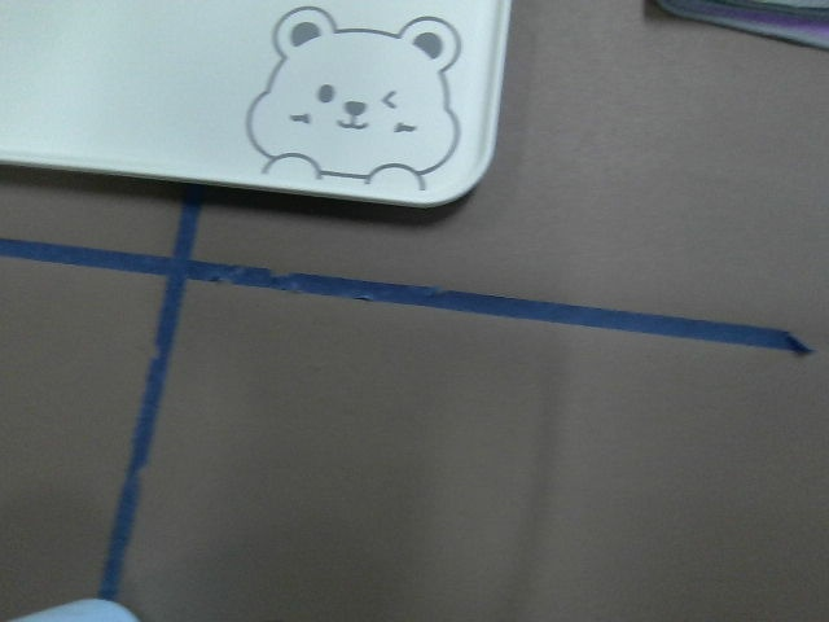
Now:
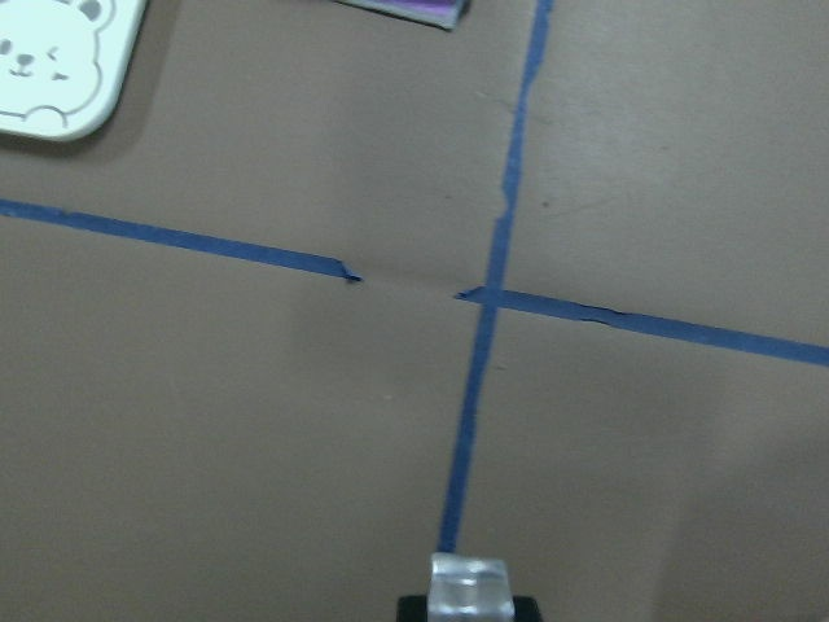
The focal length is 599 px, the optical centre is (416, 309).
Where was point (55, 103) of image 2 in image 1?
[404, 160]
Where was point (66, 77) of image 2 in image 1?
[413, 127]
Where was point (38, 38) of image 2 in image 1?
[367, 81]
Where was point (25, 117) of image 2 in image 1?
[369, 178]
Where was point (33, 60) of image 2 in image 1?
[365, 108]
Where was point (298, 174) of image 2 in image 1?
[716, 233]
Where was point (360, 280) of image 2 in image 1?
[813, 352]
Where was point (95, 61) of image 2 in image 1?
[446, 107]
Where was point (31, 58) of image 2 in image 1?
[363, 107]
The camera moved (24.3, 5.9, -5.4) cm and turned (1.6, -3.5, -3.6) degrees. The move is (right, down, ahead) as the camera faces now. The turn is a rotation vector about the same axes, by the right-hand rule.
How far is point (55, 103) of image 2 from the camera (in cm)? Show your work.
In image 1: (404, 160)
Lens distortion: small
With the camera's turn undone = (404, 160) rotated by (-1.6, 3.5, 3.6) degrees = (449, 178)
Parallax in x = 449 − 55 = 394 px
Pixels from centre = 449 − 416 = 33 px
Depth = (focal length × move right − pixels from centre × move ahead) ÷ parallax = (599 × 24.3 − 33 × (-5.4)) ÷ 394 = (14555.7 − (-178.2)) ÷ 394 = 14733.9 ÷ 394 = 37.4 cm
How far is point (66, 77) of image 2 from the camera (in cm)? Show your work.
In image 1: (413, 127)
Lens distortion: small
With the camera's turn undone = (413, 127) rotated by (-1.6, 3.5, 3.6) degrees = (460, 146)
Parallax in x = 460 − 66 = 394 px
Pixels from centre = 460 − 416 = 44 px
Depth = (focal length × move right − pixels from centre × move ahead) ÷ parallax = (599 × 24.3 − 44 × (-5.4)) ÷ 394 = (14555.7 − (-237.6)) ÷ 394 = 14793.3 ÷ 394 = 37.5 cm
